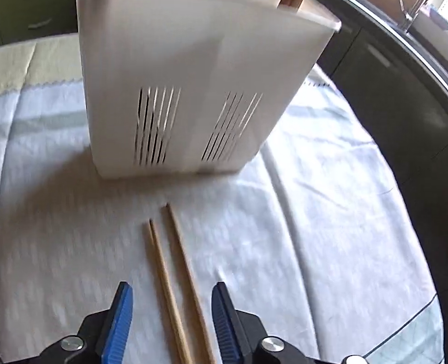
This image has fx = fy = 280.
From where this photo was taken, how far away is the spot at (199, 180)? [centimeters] About 24.4 centimeters.
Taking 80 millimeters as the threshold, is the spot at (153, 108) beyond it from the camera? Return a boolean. True
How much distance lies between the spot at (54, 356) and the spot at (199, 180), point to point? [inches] About 7.7 inches.
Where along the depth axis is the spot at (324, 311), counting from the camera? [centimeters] About 21.6 centimeters.
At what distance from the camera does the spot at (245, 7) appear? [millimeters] About 117 millimeters.
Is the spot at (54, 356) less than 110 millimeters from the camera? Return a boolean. True
